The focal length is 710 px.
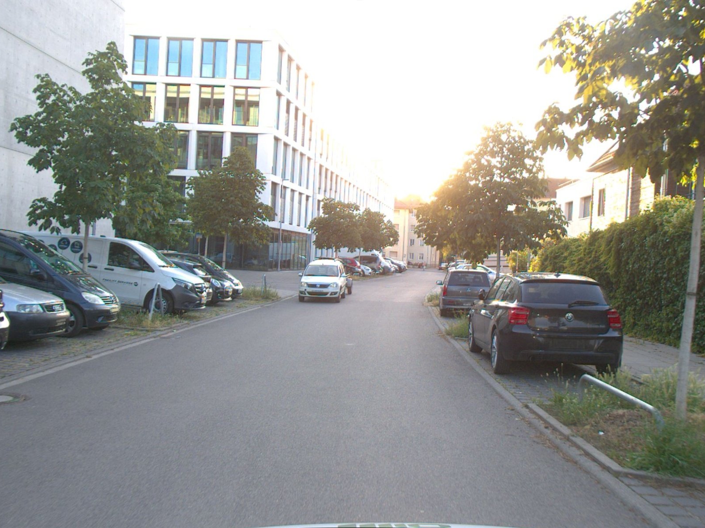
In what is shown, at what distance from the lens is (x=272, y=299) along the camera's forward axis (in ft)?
93.4

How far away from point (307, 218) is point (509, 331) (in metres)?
58.8

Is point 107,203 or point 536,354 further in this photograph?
point 107,203

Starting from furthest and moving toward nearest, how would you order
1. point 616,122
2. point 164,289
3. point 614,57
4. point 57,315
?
point 164,289
point 57,315
point 616,122
point 614,57

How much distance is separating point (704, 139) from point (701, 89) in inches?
21.2

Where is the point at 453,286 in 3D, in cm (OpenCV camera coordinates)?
(308, 66, 2174)

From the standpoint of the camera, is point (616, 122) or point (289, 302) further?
point (289, 302)

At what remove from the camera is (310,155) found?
2623 inches

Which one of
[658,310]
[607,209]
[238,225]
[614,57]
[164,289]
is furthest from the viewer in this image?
[607,209]

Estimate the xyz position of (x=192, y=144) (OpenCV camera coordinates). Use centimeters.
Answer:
(-1240, -888, 5518)

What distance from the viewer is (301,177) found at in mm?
65374

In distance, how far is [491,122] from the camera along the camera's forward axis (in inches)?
639

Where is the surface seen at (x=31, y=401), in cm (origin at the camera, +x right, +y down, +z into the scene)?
(-348, 142, 773)

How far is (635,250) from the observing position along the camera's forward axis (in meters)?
16.7

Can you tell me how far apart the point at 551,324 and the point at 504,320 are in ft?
2.11

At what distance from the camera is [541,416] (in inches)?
291

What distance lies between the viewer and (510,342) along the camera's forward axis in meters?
9.68

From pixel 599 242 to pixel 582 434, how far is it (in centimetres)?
1408

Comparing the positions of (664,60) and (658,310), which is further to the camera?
(658,310)

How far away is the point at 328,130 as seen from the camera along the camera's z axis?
73.3 metres

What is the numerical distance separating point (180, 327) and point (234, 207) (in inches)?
455

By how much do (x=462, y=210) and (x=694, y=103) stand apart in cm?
1044

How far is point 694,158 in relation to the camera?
20.8 ft
